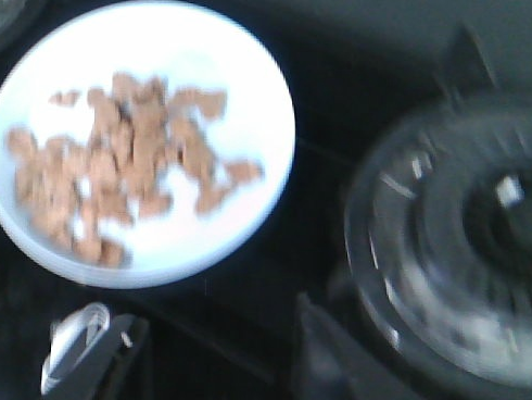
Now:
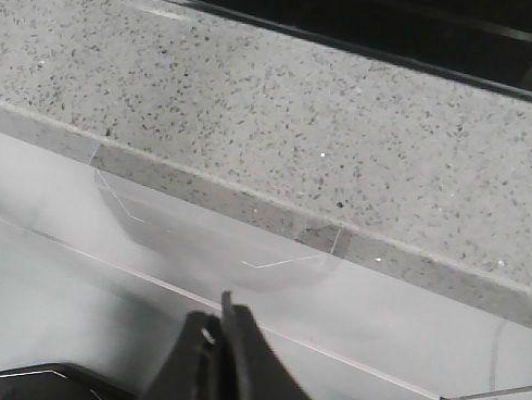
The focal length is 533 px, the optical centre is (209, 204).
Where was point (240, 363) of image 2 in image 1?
on the gripper
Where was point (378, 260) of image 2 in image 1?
out of view
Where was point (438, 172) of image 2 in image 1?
out of view
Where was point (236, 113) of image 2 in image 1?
out of view
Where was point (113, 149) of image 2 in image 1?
out of view
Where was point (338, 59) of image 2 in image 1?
out of view
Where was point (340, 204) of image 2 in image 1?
out of view
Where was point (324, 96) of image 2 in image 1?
out of view
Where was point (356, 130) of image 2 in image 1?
out of view
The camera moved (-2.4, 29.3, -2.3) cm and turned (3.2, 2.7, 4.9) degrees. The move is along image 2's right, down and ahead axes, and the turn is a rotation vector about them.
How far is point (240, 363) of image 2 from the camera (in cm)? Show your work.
In image 1: it moves with the camera, so can't triangulate
Estimated depth: about 8.8 cm
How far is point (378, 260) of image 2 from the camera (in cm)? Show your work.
In image 1: out of view, so can't triangulate
Estimated depth: about 24.1 cm
